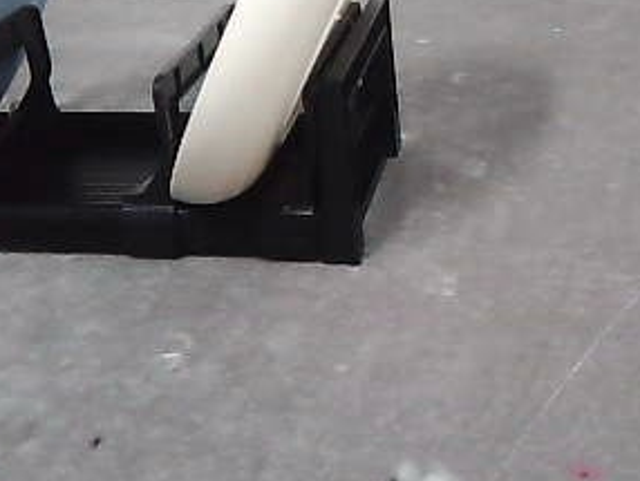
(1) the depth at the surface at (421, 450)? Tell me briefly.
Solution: The distance from the camera to the surface at (421, 450) is 0.313 meters.
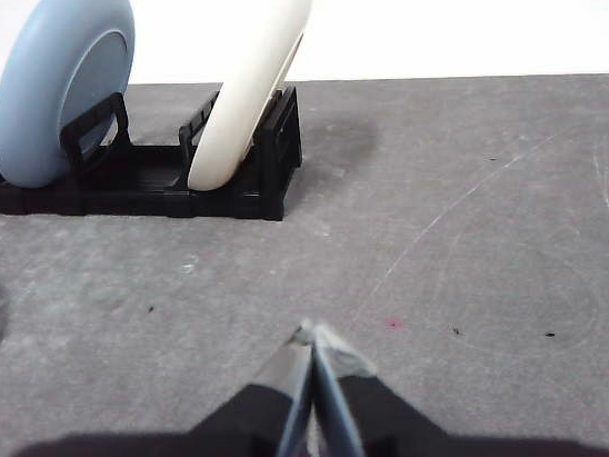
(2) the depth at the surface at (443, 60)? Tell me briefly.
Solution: The distance from the camera to the surface at (443, 60) is 0.714 meters.
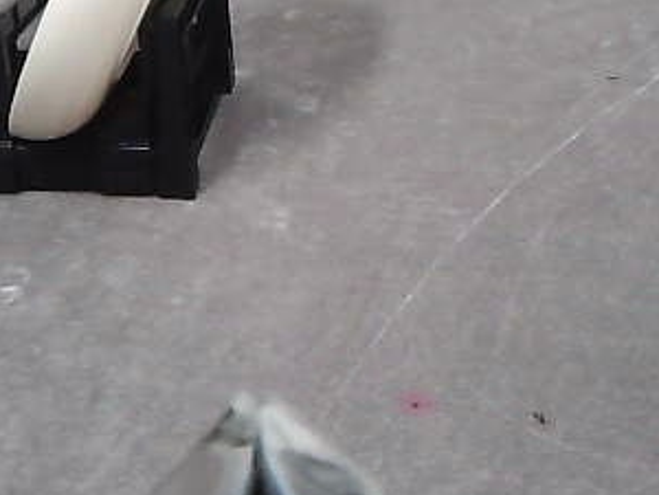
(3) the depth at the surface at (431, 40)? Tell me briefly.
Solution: The distance from the camera to the surface at (431, 40) is 0.546 meters.
